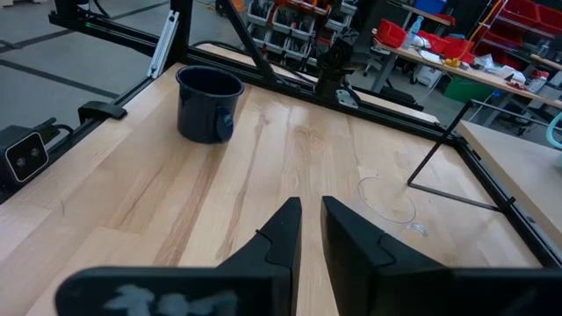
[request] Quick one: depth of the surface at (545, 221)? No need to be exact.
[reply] The camera is separated from the surface at (545, 221) by 11 in.
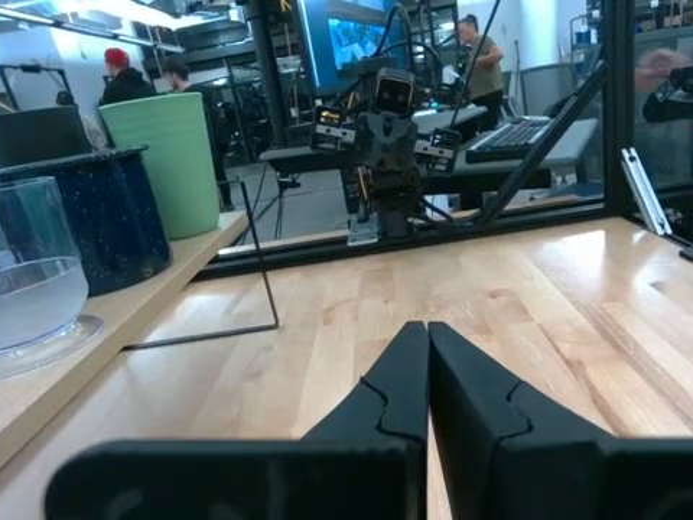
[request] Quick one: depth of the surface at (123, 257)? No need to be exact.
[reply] The camera is separated from the surface at (123, 257) by 13 in.
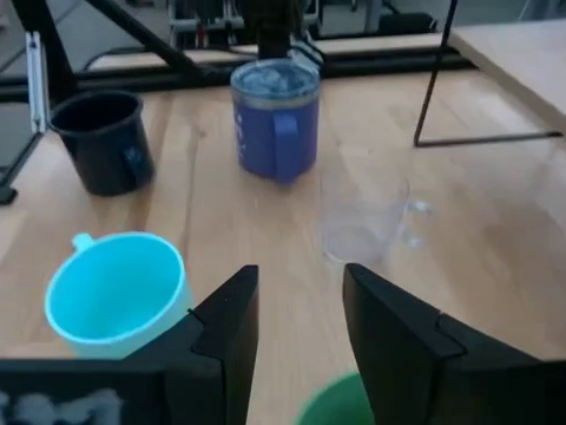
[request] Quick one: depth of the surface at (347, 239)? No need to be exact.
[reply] The camera is separated from the surface at (347, 239) by 14 in.
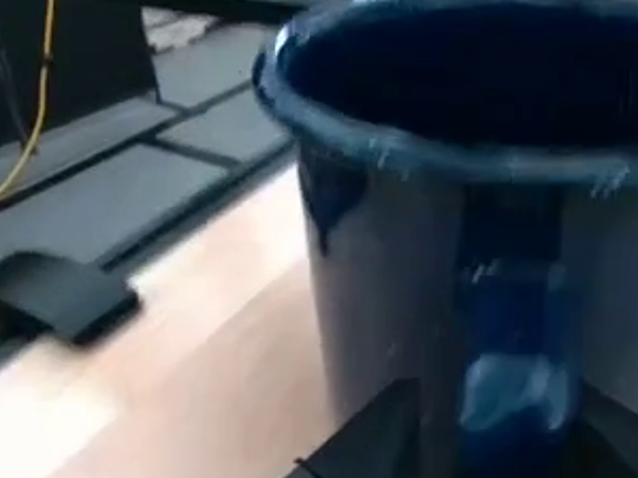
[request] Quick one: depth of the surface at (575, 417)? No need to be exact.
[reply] The camera is separated from the surface at (575, 417) by 3 in.
